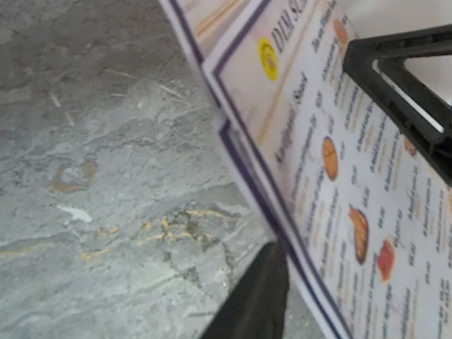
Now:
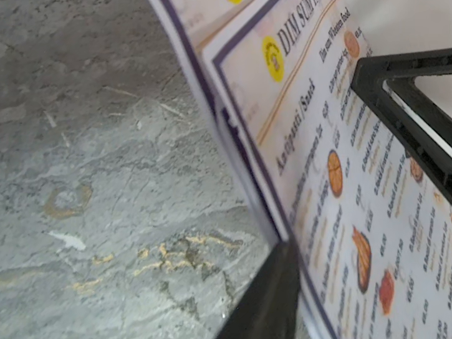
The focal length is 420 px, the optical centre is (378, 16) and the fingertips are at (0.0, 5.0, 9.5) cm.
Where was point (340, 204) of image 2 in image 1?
[336, 186]
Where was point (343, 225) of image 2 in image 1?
[339, 206]
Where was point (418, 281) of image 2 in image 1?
[419, 246]
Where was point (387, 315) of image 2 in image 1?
[387, 281]
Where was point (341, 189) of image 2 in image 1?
[336, 172]
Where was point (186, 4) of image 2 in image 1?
out of view
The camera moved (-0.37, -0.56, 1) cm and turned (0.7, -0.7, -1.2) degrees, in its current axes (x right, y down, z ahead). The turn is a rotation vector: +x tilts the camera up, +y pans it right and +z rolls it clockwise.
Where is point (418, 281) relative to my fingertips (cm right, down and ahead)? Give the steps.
In image 1: (419, 246)
Lens distortion: small
Corrected for the turn = (419, 246) rotated by (-0.7, 0.7, 1.2) degrees = (420, 254)
Parallax in y = 254 - 281 = -27 px
Pixels from centre = 254 - 16 = 238 px
Depth = (focal length * move down - pixels from centre * move ahead) / parallax = (420 * (-0.56) - 238 * 1) / (-27) = (-235.2 - 238) / (-27) = -473.2 / (-27) = 17.5 cm
Right of the camera: about 1.7 cm
Down from the camera: about 10.3 cm
Offset = (right, down, depth) - fingertips = (1.7, 10.3, 17.5) - (0.0, 5.0, 9.5) = (1.7, 5.3, 8.0) cm
Between the fingers? no
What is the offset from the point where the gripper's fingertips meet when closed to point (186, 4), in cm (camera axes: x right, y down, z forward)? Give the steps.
In image 1: out of view, so can't triangulate
Depth: about 9.3 cm
Right of the camera = (x - centre x) * depth / focal length = (186 - 378) * 9.3 / 420 = -4.3 cm
Down from the camera = (y - centre y) * depth / focal length = (4 - 16) * 9.3 / 420 = -0.3 cm
Offset = (right, down, depth) - fingertips = (-4.3, -0.3, 9.3) - (0.0, 5.0, 9.5) = (-4.3, -5.3, -0.2) cm
Between the fingers? no
